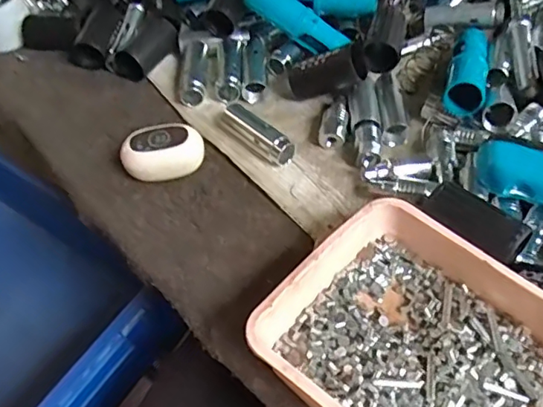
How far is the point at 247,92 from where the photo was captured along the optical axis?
0.494 meters

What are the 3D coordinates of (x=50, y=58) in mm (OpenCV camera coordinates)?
(-245, -161, 586)

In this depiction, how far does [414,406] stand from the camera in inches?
11.74

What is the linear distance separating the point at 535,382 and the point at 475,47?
1.007ft

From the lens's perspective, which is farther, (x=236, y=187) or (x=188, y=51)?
(x=188, y=51)

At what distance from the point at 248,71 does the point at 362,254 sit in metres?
0.226

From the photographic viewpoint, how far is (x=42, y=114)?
516 millimetres

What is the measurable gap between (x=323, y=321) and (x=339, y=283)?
2.9cm

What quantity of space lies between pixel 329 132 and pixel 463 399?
232 millimetres

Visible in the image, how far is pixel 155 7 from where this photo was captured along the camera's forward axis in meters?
0.572

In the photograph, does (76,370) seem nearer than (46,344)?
Yes

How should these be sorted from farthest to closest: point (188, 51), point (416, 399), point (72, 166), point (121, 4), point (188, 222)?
1. point (121, 4)
2. point (188, 51)
3. point (72, 166)
4. point (188, 222)
5. point (416, 399)

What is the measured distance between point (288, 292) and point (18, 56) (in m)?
0.443

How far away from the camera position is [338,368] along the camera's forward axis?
1.044 feet

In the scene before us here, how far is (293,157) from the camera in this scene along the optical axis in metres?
0.445

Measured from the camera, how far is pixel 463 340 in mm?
320

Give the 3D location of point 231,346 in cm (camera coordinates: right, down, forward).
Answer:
(-2.6, 9.4, 35.0)

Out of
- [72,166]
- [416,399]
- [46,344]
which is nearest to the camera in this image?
[416,399]

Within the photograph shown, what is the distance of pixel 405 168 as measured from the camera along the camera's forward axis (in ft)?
1.352

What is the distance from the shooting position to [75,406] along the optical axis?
0.506m

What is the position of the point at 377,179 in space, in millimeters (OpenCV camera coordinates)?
(82, -19, 410)

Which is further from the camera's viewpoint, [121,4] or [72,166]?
[121,4]

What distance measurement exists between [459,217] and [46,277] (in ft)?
2.404
